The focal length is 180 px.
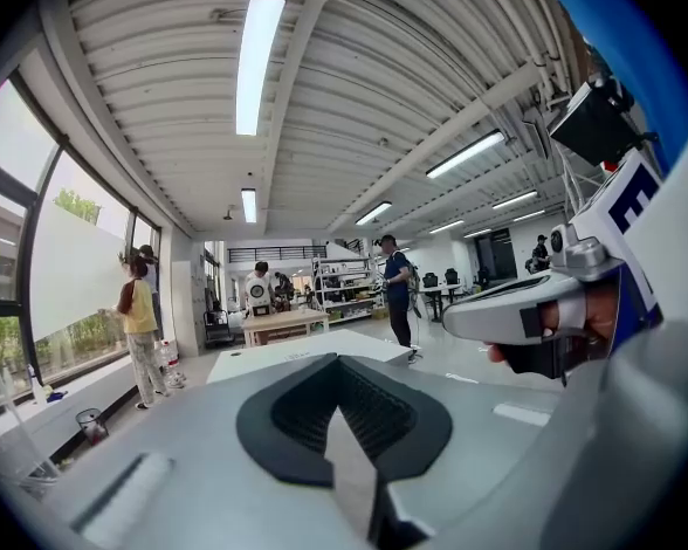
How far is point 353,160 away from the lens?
2.38m

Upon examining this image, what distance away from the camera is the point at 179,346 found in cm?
241.5

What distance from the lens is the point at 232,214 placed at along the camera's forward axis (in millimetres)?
3348

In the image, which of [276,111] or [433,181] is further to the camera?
[433,181]

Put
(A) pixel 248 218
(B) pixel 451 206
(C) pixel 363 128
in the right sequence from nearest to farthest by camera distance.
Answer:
(C) pixel 363 128
(A) pixel 248 218
(B) pixel 451 206

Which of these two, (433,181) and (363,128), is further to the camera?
(433,181)

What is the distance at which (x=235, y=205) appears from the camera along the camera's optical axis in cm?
301.8

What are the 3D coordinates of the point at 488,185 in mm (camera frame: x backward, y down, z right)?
(-3272, -2085, 3454)

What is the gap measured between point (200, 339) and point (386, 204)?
4589 mm

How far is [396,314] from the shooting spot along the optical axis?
2.16 m

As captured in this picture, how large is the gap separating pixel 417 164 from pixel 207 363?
4.68m

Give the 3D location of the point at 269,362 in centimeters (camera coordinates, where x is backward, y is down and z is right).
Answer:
(-71.5, 39.8, -33.2)

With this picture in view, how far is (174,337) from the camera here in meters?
2.39

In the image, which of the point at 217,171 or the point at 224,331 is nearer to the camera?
the point at 217,171

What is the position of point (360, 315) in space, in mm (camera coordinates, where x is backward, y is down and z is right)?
(-5131, 1192, 503)

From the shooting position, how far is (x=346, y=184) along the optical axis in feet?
9.95

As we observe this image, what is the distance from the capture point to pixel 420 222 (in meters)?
5.15

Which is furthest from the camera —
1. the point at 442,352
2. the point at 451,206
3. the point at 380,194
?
the point at 451,206

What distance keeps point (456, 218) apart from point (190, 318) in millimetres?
7531

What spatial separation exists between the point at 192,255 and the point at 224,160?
124.68 inches

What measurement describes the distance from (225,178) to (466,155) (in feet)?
11.40

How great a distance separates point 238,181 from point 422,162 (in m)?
3.05

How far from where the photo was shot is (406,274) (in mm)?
2069
